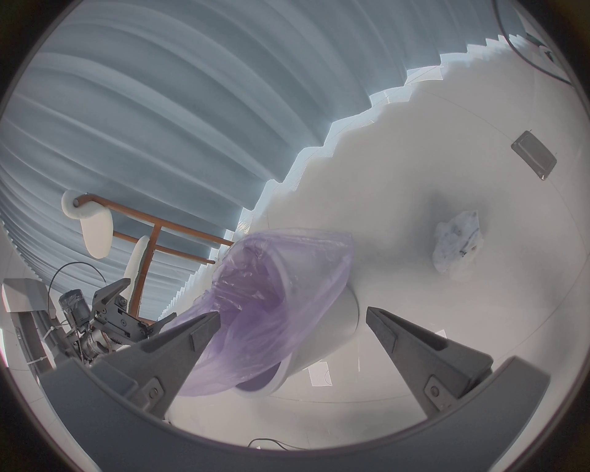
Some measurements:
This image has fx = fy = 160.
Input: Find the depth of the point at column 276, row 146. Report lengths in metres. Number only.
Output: 0.571
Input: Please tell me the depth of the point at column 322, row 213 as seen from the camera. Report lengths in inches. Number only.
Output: 18.9
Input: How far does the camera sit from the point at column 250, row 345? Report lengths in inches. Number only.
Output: 6.1
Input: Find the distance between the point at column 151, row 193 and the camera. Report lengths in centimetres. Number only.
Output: 51.1
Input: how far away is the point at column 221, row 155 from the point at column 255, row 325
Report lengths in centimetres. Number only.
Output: 61.6
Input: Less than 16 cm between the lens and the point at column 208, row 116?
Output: no
